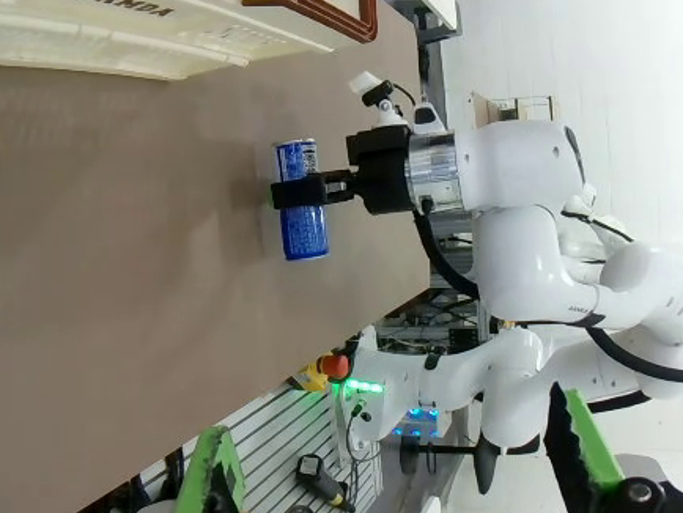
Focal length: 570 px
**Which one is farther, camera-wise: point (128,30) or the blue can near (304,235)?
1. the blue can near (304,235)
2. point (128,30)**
1

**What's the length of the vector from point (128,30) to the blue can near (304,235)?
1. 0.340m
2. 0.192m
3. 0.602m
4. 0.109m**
1

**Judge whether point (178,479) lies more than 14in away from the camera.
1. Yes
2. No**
1

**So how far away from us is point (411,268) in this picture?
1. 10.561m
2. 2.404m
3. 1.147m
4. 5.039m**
3

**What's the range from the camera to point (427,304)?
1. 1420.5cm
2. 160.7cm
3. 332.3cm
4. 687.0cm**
3

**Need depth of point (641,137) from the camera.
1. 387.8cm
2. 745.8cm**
1

